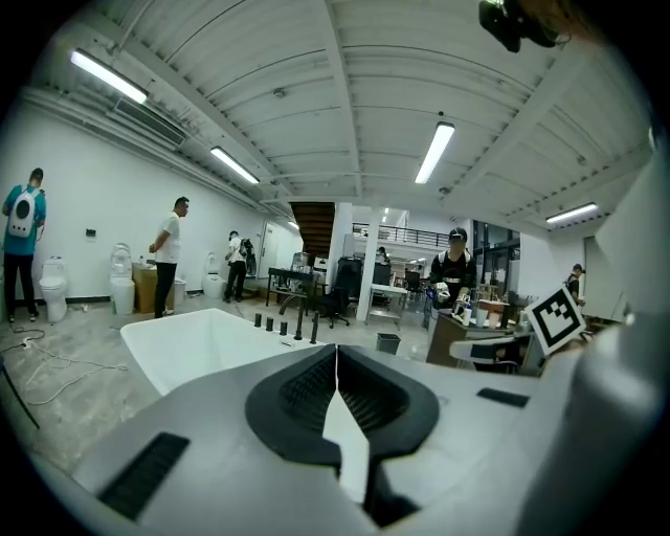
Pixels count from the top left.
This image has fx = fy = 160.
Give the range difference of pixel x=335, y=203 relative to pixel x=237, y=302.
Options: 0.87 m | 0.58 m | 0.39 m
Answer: 0.87 m
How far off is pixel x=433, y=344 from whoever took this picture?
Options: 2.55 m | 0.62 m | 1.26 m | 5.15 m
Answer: 1.26 m
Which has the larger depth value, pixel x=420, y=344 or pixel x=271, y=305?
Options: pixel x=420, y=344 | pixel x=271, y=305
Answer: pixel x=271, y=305
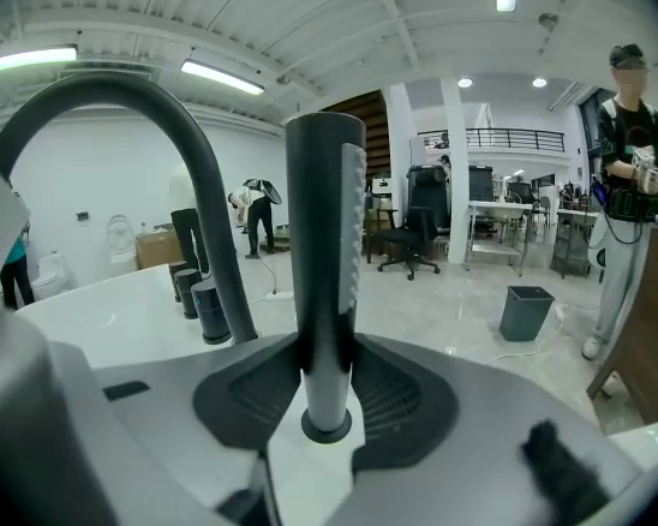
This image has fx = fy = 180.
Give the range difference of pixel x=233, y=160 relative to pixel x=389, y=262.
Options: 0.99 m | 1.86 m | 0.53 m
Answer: 0.99 m
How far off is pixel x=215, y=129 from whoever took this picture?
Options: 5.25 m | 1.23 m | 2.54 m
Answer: 2.54 m
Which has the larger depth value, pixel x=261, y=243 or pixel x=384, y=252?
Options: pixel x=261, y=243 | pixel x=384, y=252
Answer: pixel x=261, y=243
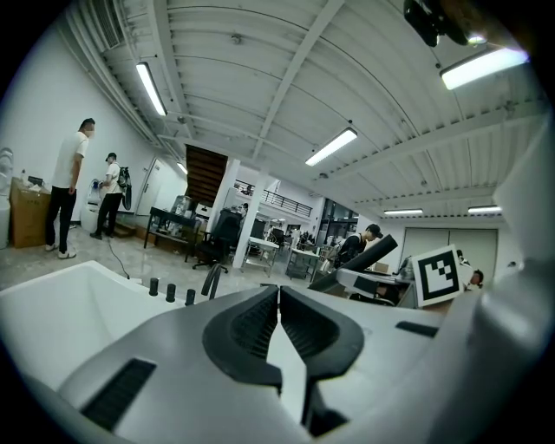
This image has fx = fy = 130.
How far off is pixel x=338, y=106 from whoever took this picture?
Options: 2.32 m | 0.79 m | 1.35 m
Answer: 1.35 m
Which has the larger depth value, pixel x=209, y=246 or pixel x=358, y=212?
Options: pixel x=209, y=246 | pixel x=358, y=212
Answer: pixel x=358, y=212
